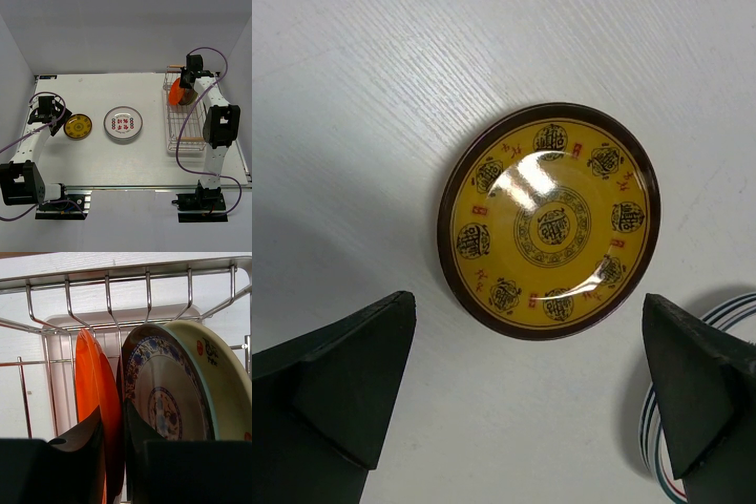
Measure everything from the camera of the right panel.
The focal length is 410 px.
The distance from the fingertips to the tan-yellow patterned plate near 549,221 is 4.9 inches.
